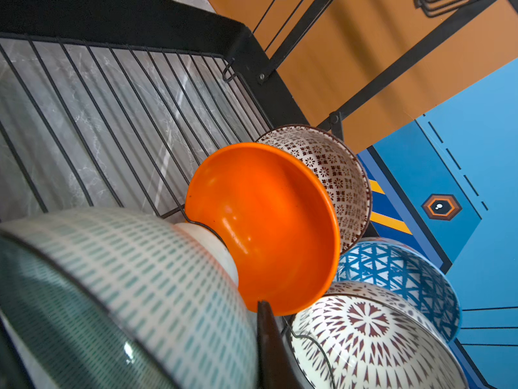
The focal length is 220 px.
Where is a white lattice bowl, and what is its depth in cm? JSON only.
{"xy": [315, 146], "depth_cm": 17.7}
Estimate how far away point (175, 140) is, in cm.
22.0
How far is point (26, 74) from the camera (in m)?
0.160
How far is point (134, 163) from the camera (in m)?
0.185
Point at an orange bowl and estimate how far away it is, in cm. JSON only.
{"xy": [256, 195], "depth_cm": 15.1}
